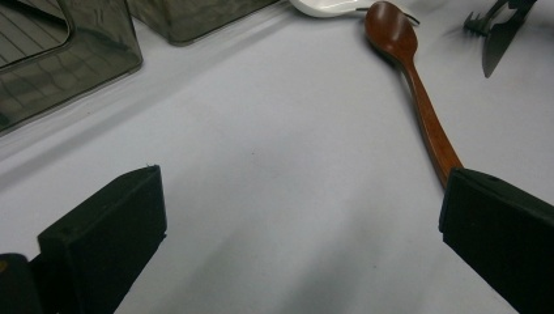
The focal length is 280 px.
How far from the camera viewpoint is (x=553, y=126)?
7.95 inches

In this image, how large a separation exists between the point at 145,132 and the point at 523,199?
160mm

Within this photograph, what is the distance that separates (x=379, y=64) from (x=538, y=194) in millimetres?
131

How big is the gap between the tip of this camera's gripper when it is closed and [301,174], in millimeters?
40

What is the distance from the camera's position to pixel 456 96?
0.209 meters

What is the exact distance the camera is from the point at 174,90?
178 mm

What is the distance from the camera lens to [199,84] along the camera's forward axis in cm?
18.4

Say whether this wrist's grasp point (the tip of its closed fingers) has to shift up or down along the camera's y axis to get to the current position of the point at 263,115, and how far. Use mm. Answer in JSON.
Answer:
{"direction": "up", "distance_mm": 33}

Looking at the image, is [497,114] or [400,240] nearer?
[400,240]

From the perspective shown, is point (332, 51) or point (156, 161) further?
point (332, 51)

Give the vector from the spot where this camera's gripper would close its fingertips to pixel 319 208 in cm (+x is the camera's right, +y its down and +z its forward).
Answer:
(1.2, 1.9, 2.9)

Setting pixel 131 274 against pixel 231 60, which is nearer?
pixel 131 274

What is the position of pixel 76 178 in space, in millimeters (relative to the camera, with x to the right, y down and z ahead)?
(-97, 10, 136)

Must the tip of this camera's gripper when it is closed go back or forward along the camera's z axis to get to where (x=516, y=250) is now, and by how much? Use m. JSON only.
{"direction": "back", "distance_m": 0.052}

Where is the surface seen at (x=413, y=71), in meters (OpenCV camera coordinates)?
(0.097, -0.061, 0.201)

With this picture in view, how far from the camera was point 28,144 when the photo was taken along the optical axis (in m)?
0.143

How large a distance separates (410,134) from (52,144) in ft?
0.670

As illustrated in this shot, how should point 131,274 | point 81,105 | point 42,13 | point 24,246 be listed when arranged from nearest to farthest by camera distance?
point 131,274 → point 24,246 → point 81,105 → point 42,13

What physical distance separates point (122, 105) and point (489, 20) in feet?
1.109

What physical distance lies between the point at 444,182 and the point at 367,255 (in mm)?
66

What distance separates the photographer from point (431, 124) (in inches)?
6.95

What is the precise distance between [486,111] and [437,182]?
8.7 cm

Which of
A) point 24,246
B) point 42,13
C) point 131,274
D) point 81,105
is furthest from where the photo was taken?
point 42,13

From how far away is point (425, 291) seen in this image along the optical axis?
4.90 inches

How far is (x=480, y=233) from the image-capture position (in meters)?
0.070

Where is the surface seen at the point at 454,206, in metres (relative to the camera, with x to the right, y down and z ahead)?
(0.049, 0.014, 0.078)

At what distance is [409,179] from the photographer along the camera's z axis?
159mm
